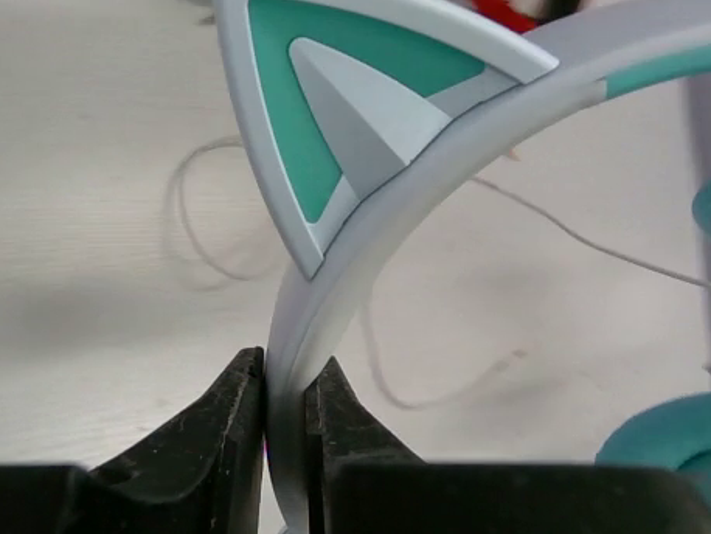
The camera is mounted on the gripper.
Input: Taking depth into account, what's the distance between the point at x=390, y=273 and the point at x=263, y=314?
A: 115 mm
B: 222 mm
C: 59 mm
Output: A
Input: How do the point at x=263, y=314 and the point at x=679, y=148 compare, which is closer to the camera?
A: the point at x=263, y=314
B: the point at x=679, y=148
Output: A
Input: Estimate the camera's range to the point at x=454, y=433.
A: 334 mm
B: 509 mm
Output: B
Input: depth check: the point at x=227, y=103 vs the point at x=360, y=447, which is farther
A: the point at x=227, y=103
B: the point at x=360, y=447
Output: A
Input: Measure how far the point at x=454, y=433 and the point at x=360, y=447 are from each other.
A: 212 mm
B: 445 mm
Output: B
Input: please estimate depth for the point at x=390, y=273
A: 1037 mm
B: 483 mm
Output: B
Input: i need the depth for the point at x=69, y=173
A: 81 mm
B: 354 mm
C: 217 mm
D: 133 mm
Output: B
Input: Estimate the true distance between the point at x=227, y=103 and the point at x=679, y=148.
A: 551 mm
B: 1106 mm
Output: A
